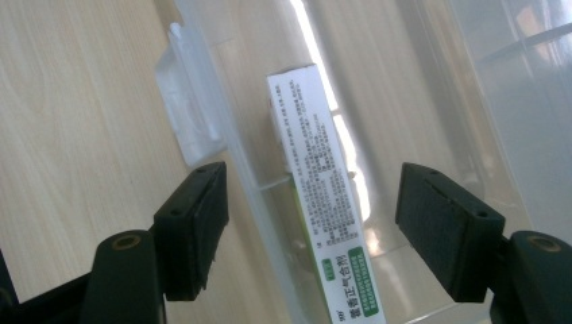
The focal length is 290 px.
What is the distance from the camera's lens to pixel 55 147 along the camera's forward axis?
0.237 m

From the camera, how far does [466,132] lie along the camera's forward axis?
0.252 m

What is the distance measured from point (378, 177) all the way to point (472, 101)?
0.106m

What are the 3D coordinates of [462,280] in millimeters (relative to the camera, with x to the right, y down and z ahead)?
(44, 29, 73)

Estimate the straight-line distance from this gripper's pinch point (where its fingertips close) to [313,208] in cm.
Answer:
4.0

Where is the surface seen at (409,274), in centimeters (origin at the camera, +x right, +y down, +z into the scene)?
(10.8, 9.7, 25.2)

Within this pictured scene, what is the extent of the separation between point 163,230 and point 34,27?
0.272m

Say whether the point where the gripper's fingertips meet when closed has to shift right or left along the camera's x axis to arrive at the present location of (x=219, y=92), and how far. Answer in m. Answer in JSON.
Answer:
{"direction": "left", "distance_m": 0.042}

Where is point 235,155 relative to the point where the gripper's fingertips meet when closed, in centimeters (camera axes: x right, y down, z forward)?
(-3.4, -1.2, 3.5)

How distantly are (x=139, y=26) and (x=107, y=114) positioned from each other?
0.252 feet

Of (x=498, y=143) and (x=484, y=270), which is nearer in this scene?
(x=484, y=270)

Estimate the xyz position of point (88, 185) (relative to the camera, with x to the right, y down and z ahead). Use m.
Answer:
(-0.161, 0.019, 0.239)

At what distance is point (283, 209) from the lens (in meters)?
0.246

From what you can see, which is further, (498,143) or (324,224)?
(498,143)

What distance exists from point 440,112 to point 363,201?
10.2cm

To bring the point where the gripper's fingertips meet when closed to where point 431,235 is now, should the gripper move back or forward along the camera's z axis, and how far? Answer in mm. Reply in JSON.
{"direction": "back", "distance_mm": 27}

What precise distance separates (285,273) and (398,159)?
15.2 centimetres

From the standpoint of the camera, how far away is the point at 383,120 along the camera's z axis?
0.816 ft

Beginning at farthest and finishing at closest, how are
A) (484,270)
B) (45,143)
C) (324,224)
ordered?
1. (45,143)
2. (324,224)
3. (484,270)

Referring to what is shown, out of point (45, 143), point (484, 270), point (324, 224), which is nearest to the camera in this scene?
point (484, 270)

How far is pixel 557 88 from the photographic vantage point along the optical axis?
0.255 metres

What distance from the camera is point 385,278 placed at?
25.2 centimetres

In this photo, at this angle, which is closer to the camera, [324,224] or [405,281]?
[324,224]

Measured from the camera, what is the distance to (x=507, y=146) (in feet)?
0.835

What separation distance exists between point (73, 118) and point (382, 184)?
0.262 meters

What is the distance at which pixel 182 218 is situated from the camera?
6.8cm

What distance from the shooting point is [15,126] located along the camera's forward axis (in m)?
0.235
